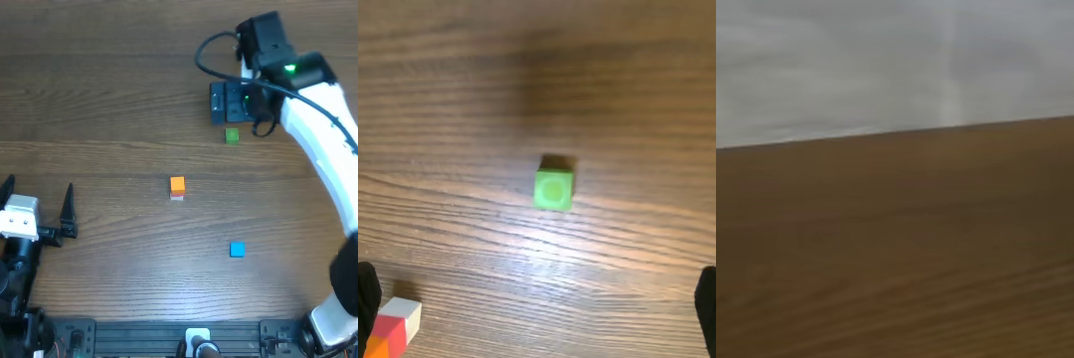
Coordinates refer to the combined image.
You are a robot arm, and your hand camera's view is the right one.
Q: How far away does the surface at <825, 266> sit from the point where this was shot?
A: roughly 16.9 inches
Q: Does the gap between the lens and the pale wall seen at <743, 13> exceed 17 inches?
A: yes
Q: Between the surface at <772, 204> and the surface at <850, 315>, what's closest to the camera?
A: the surface at <850, 315>
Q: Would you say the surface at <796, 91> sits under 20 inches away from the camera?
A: no
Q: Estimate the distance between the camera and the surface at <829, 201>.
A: roughly 20.5 inches
